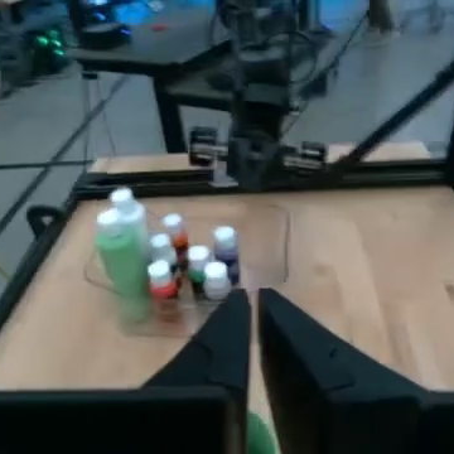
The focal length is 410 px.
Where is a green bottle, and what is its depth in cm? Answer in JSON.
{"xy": [120, 247], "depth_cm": 49.8}
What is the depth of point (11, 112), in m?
3.749
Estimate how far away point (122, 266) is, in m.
0.513
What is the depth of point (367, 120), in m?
2.753
